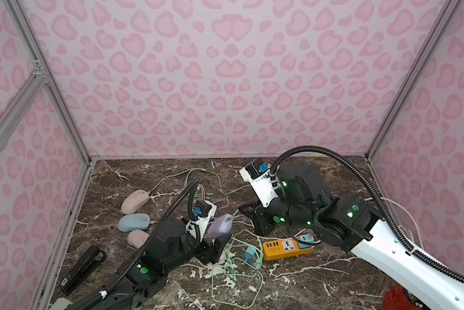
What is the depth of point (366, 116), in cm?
113.8
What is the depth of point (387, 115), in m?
1.11
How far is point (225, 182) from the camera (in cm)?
115.8
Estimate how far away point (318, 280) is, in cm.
90.5
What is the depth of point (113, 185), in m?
1.16
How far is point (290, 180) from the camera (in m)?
0.51
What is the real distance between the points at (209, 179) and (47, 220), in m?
0.59
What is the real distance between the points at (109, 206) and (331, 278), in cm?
78.7
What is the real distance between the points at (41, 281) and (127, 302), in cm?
59.4
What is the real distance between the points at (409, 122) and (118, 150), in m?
1.11
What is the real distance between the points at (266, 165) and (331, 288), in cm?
53.2
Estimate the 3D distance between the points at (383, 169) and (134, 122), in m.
1.01
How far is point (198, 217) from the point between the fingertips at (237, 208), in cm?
9.8
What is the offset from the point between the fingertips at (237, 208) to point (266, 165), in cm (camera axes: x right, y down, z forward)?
4.6, -9.2, -11.7
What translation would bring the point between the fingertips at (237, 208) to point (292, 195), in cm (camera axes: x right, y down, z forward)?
8.2, -3.8, -17.3
